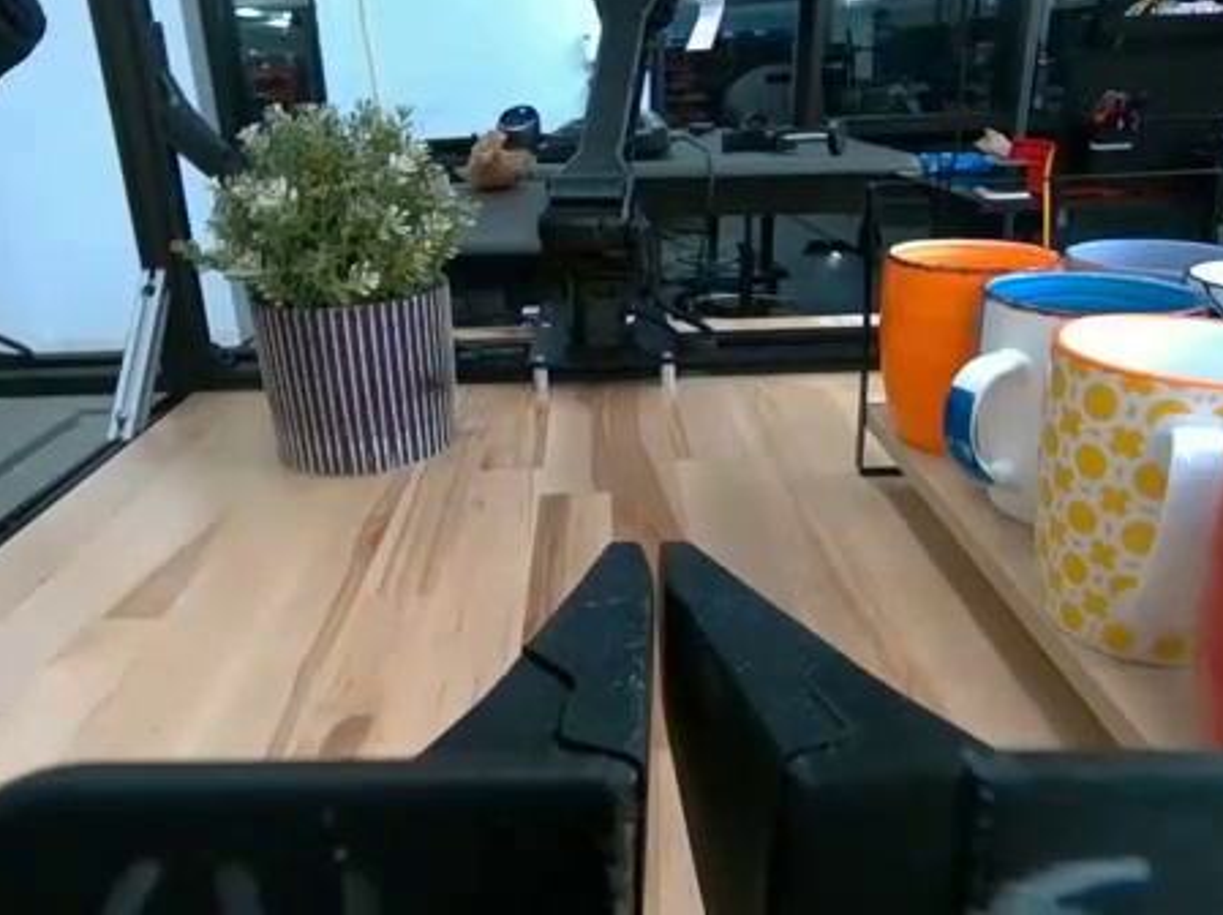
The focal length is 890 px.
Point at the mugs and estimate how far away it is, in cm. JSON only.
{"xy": [1158, 483], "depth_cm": 27.4}
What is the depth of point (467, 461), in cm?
60.5
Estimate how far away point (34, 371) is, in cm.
78.2
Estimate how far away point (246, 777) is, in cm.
3.5
